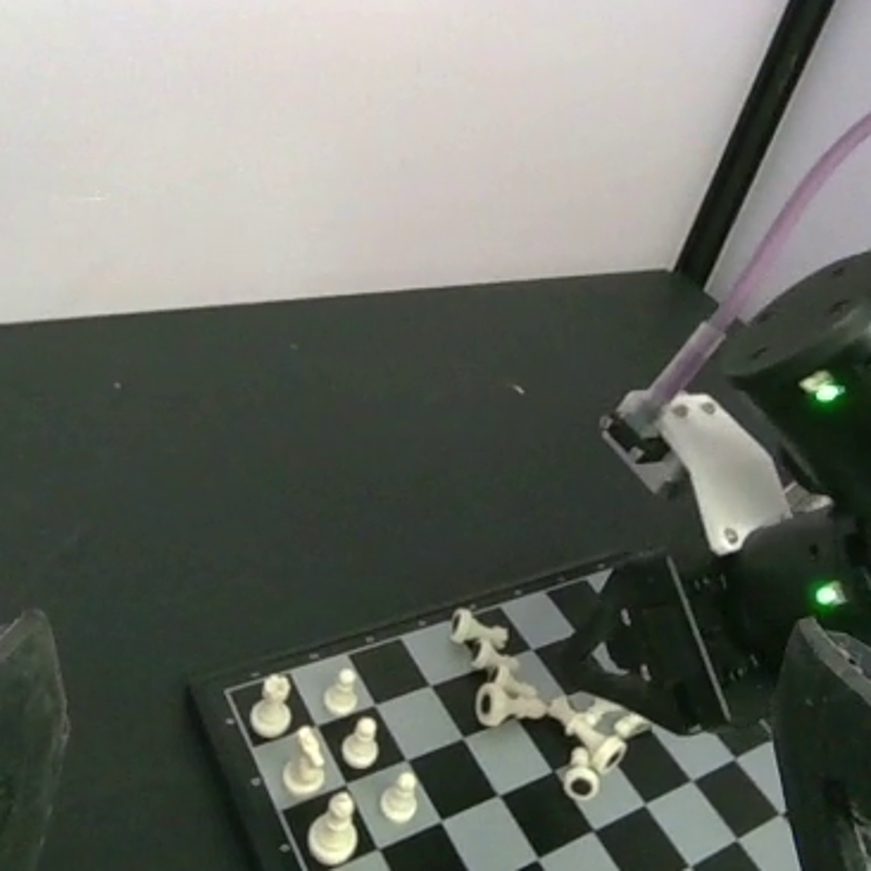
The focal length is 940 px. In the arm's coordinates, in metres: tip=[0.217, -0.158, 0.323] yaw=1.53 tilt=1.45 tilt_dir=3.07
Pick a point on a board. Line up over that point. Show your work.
Board: pixel (681, 838)
Going straight down, the gripper lands: below the picture
Gap right in the picture ≈ 0.191 m
Gap up in the picture ≈ 0.176 m
Picture right, in the arm's axes = (cos(yaw), sin(yaw)) = (cos(1.53), sin(1.53)) = (0.041, 0.999)
Picture up, in the arm's axes = (-sin(yaw), cos(yaw)) = (-0.999, 0.041)
Move = gap right × picture right + gap up × picture up = 0.191 × (0.041, 0.999) + 0.176 × (-0.999, 0.041) = (-0.168, 0.198) m
New position = tip + move = (0.217, -0.158) + (-0.168, 0.198) = (0.049, 0.040) m
Distance to move = √((-0.168)² + 0.198²) = 0.260 m
Lined up to begin with (within 0.02 m)? 0.260 ≥ 0.02, so no
